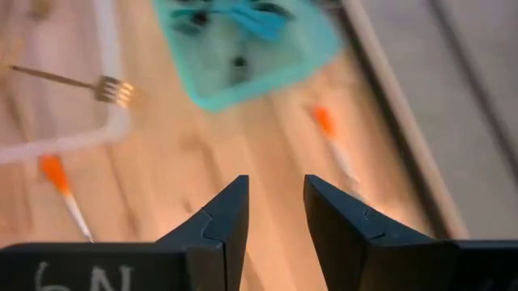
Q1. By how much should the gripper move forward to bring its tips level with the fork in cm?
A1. 17.3 cm from the fingertips.

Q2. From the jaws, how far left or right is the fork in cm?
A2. 15.9 cm to the left.

